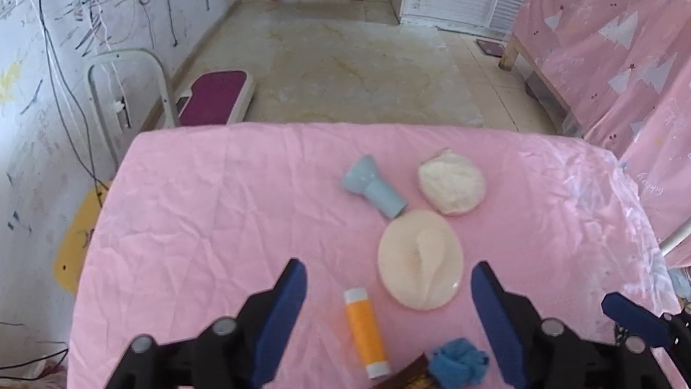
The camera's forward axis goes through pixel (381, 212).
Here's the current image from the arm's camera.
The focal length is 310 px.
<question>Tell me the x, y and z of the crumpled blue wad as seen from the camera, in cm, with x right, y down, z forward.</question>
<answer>3.9, 9.3, 14.5</answer>
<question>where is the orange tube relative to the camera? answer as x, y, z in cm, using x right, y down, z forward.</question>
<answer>-1.2, 8.0, 16.4</answer>
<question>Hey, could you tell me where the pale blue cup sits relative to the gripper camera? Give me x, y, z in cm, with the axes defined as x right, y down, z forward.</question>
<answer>-1.2, -0.4, 22.4</answer>
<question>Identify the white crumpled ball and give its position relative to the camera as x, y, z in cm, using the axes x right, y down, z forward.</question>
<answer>4.8, -0.4, 22.7</answer>
